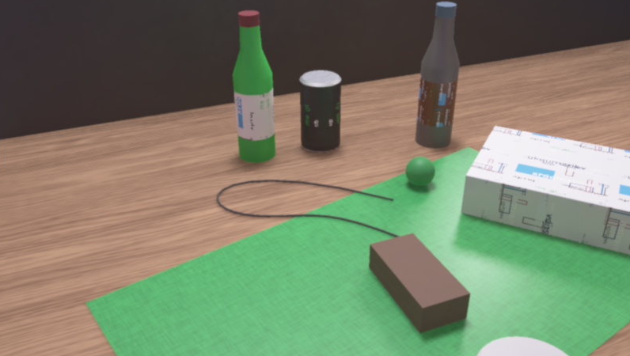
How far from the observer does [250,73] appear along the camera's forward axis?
2.883ft

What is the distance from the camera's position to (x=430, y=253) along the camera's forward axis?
2.231ft

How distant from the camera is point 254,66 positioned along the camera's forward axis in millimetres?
878

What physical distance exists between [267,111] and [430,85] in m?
0.260

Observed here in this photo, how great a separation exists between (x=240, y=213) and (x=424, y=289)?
0.296 meters

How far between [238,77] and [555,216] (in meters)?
0.483

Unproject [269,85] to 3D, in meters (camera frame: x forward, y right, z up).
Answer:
(0.901, -0.069, 0.140)

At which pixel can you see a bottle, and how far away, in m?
[438, 82], 0.931 m

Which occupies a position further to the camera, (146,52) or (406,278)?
(146,52)

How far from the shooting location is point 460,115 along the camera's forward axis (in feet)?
3.619

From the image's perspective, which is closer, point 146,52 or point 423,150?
point 423,150

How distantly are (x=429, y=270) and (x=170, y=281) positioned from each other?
299 millimetres

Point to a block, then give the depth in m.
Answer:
[419, 282], 0.636 m

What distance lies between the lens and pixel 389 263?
2.180 feet

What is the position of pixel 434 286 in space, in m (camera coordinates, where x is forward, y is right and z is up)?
(0.630, 0.127, -0.116)

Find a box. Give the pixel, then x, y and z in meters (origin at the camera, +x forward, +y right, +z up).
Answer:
(561, 188), at (0.754, 0.314, -0.014)

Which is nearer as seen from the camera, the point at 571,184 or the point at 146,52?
the point at 571,184

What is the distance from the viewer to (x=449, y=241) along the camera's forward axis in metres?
0.759

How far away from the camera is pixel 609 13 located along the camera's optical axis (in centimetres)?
143.8

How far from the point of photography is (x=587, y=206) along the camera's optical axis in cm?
72.8
